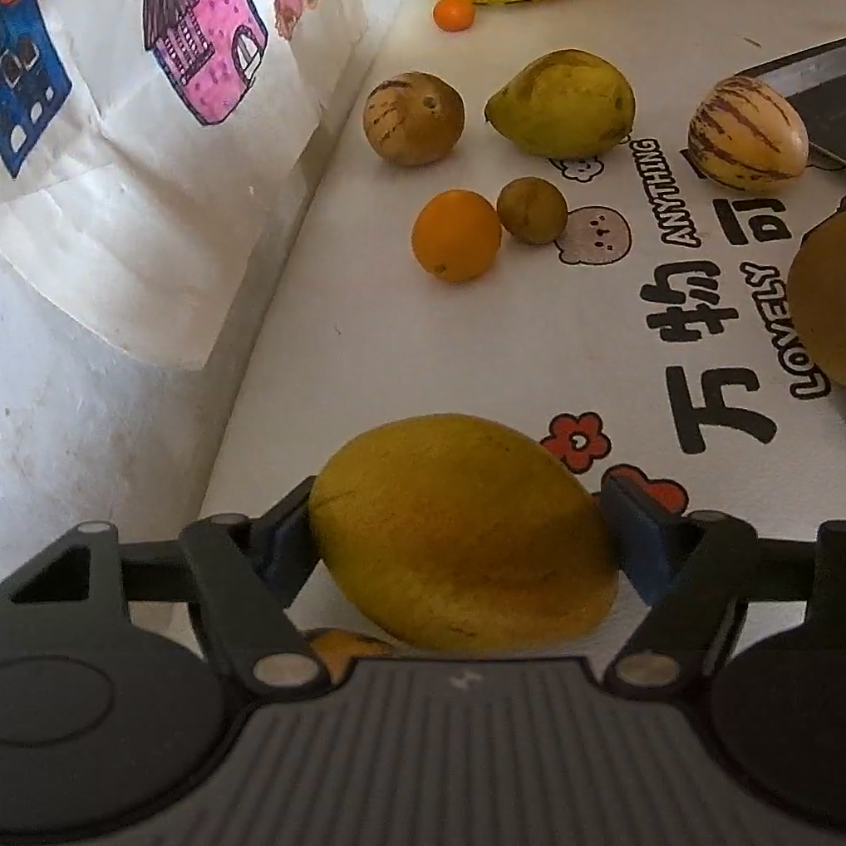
Question: Suppose a depth-based mist overlay is applied to the picture. Which of the small brown-green round fruit at (530, 211) or the tiny orange at (455, 11) would be hidden less by the mist?
Answer: the small brown-green round fruit

Question: Considering only the brown striped round fruit at (412, 118) and the tiny orange at (455, 11), is the brown striped round fruit at (412, 118) in the background or the foreground?
Answer: the foreground

Question: If the photo were flipped vertically, which side would the green-yellow pear-shaped fruit at (563, 104) be on, left or right?
Answer: right

Question: If the robot pushed the small brown-green round fruit at (530, 211) sideways toward the cream purple-striped melon-like fruit at (749, 140), would it push to the left or right, as seen by the camera?
Answer: right

Question: With the camera turning rightward, would whatever is at the centre of the current view leave the shot later or earlier than the cream purple-striped melon-like fruit at (749, 140)?
Answer: earlier

Question: Suppose something hits the brown striped round fruit at (412, 118) on the side opposite the green-yellow pear-shaped fruit at (563, 104). Does the brown striped round fruit at (412, 118) move left or right in the image?
Answer: right

